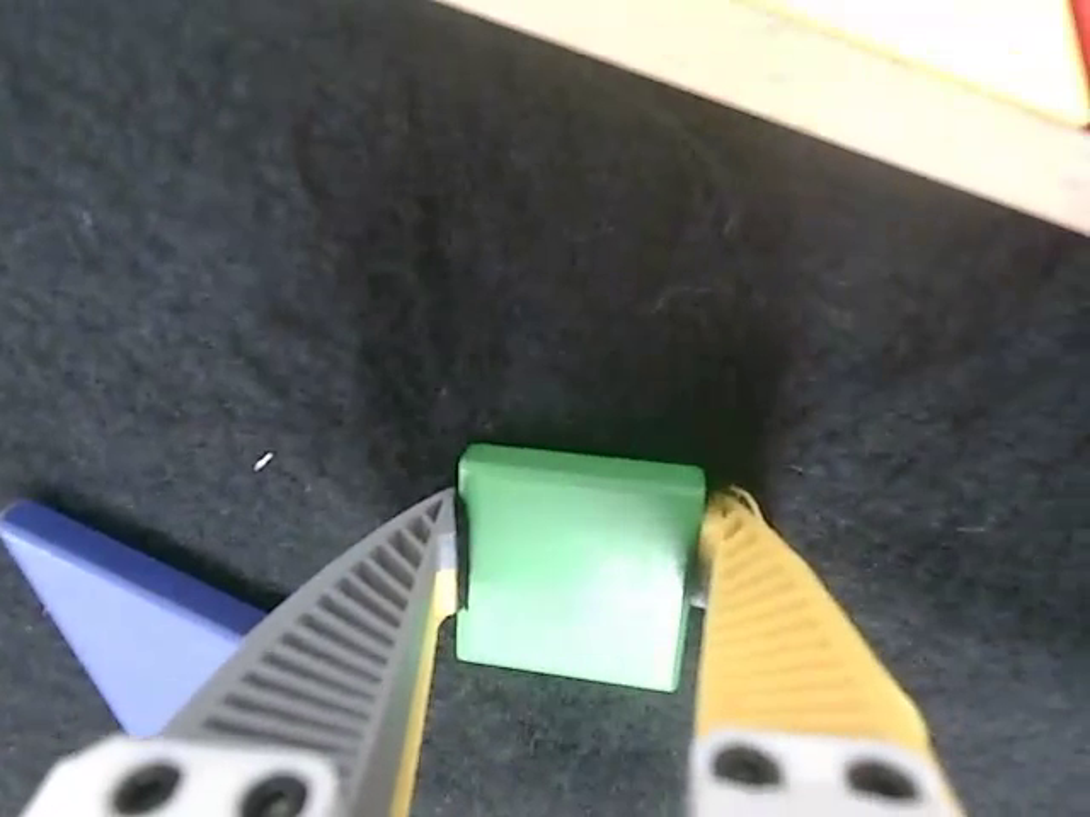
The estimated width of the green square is 36mm.
